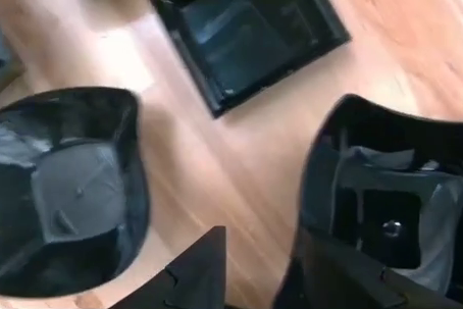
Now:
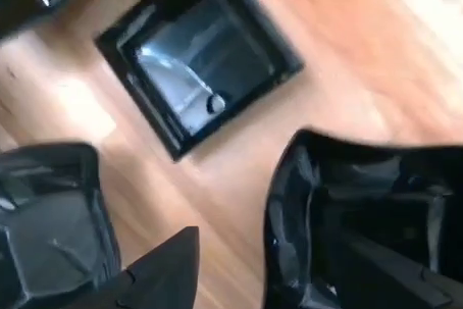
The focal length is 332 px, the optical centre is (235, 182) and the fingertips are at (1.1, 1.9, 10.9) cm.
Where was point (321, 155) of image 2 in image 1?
[363, 123]
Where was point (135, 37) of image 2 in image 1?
out of view
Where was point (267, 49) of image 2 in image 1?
[311, 21]
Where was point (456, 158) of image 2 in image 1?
out of view
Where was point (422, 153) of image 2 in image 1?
[454, 132]
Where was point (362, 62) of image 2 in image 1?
[403, 44]
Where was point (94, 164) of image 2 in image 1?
[133, 114]
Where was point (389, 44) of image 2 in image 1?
[430, 29]
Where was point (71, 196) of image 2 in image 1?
[104, 145]
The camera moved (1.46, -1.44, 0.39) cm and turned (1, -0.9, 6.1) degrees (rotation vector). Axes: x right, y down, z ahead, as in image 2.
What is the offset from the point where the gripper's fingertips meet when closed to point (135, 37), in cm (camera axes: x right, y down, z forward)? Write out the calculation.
In image 1: out of view, so can't triangulate
Depth ≈ 14.2 cm
Right of the camera = (x − centre x) × depth / focal length = (135 − 235) × 14.2 / 332 = -4.3 cm
Down from the camera = (y − centre y) × depth / focal length = (37 − 182) × 14.2 / 332 = -6.2 cm
Offset = (right, down, depth) − fingertips = (-4.3, -6.2, 14.2) − (1.1, 1.9, 10.9) = (-5.4, -8.1, 3.3) cm
Between the fingers? no
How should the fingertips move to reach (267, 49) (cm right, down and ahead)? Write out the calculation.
In image 1: (311, 21)
Lens distortion: small
Corrected for the turn = (311, 21) rotated by (-1, 0.9, -6.1) degrees = (299, 20)
Disparity in x = 299 − 267 = 32 px
Pixels from centre = 299 − 235 = 64 px
Depth = (focal length × move right − pixels from centre × move ahead) / disparity = (332 × 1.46 − 64 × 0.39) / 32 = (484.72 − 24.96) / 32 = 459.76 / 32 = 14.4 cm
Right of the camera = (x − centre x) × depth / focal length = (267 − 235) × 14.4 / 332 = 1.4 cm
Down from the camera = (y − centre y) × depth / focal length = (49 − 182) × 14.4 / 332 = -5.8 cm
Offset = (right, down, depth) − fingertips = (1.4, -5.8, 14.4) − (1.1, 1.9, 10.9) = (0.3, -7.7, 3.5) cm
Between the fingers? no
